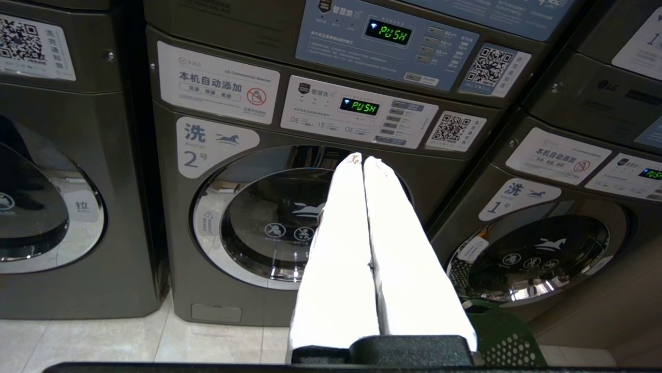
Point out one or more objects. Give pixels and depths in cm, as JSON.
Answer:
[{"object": "green laundry basket", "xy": [505, 336], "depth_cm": 121.9}]

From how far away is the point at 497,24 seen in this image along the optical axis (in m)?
0.53

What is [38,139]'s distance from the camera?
24.01 inches

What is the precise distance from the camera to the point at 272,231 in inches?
33.65

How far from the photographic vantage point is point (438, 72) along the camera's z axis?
57.4 centimetres

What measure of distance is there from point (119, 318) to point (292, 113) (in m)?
0.96

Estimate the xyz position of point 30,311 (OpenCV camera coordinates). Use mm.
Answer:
(-882, 358, 994)

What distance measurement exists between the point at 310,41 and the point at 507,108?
1.345ft

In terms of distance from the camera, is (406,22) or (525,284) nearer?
(406,22)

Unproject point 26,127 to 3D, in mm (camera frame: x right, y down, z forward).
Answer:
(-530, -109, 589)

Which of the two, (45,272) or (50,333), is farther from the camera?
(50,333)

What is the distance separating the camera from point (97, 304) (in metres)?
1.02

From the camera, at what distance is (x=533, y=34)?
0.55 metres

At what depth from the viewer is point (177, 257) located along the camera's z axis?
35.49 inches

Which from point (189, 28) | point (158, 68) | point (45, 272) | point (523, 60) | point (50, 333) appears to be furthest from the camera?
point (50, 333)

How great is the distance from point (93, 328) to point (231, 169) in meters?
0.81

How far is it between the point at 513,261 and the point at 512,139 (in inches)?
18.29

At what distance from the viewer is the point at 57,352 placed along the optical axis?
99.8 cm
